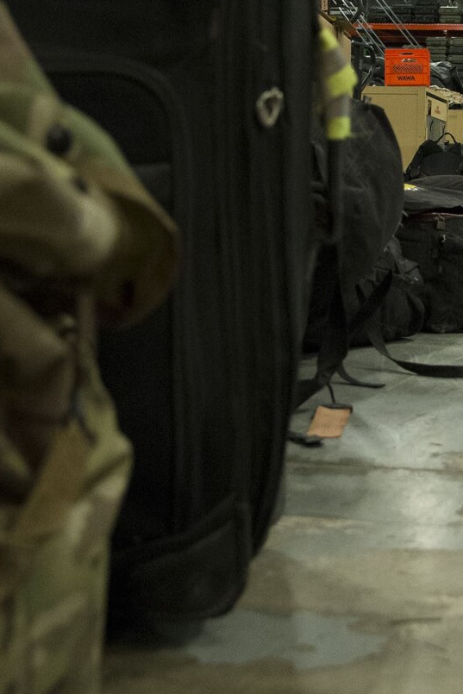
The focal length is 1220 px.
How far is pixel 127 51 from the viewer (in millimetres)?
1016

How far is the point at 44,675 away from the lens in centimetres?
73

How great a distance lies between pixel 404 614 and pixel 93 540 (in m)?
0.55

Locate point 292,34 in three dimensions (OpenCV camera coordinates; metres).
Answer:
(0.06, -0.29, 1.09)

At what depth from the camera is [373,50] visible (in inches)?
295

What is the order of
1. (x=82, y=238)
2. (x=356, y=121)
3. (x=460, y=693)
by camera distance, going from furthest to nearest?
(x=356, y=121)
(x=460, y=693)
(x=82, y=238)

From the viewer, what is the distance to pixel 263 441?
3.64 feet

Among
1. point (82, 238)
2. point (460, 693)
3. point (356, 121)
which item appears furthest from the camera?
point (356, 121)

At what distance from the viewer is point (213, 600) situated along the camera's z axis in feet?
3.60

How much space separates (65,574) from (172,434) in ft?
1.13

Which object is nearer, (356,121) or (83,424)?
(83,424)

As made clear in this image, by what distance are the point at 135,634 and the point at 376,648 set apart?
0.22 meters

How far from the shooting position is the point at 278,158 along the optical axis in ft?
3.51

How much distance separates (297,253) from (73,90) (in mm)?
254

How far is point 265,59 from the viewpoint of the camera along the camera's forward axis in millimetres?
1048

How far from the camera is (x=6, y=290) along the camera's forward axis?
0.65m

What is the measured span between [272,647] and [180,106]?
485mm

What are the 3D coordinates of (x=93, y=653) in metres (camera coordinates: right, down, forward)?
(-0.08, 0.19, 0.79)

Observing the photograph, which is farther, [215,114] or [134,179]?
[215,114]

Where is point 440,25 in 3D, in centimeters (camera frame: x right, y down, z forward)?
(219, -336, 1239)

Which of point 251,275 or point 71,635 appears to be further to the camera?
point 251,275

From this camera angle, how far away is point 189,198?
3.39 ft

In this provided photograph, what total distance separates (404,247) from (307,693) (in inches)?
97.4
